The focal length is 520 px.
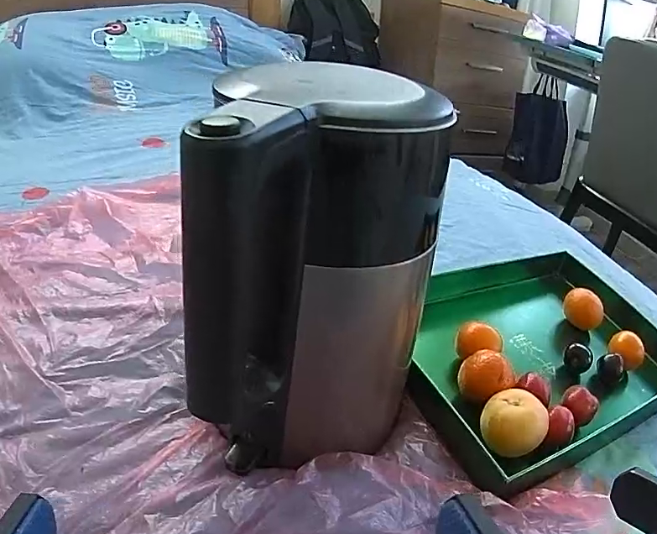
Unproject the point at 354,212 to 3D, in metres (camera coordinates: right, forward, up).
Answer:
(0.013, 0.243, 0.026)

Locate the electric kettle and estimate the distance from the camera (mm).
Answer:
(315, 279), 259 mm

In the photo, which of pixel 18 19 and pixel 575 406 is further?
pixel 18 19

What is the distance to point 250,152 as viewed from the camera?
18.3 cm

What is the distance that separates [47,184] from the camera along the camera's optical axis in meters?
0.679

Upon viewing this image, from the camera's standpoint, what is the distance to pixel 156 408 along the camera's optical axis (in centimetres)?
34.5

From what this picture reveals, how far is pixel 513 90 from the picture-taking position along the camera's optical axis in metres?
1.955

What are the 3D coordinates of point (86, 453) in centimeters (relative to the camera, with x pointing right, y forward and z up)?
(-16.0, 30.0, -12.2)

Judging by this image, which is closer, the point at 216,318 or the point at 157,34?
the point at 216,318

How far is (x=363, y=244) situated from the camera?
0.831ft

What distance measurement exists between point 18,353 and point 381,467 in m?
0.300

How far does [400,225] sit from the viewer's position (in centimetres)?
25.6

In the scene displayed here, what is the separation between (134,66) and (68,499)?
116.0 centimetres

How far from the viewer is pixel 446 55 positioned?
5.774 feet

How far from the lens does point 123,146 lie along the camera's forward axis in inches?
32.90

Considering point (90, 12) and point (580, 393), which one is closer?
point (580, 393)

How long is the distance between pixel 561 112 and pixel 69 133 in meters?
1.667

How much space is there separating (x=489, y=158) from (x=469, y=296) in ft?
5.532
